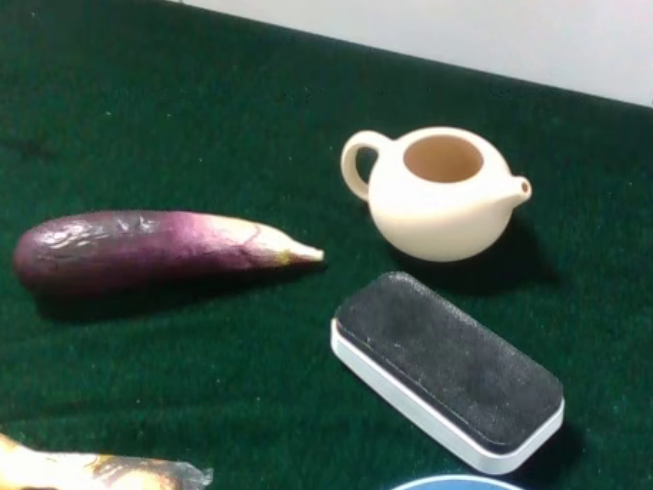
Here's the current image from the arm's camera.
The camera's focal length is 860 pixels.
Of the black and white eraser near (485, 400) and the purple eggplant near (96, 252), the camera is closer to the black and white eraser.
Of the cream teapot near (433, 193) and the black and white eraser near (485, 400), the cream teapot is taller.
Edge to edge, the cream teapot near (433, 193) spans 0.094 meters.
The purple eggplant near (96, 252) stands 0.043 meters high.
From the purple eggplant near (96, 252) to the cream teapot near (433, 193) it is 0.193 meters.
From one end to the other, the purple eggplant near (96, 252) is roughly 0.149 meters.
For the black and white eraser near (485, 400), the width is 0.063 meters.
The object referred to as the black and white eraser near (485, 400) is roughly 0.129 meters long.
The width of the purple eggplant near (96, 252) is 0.039 meters.
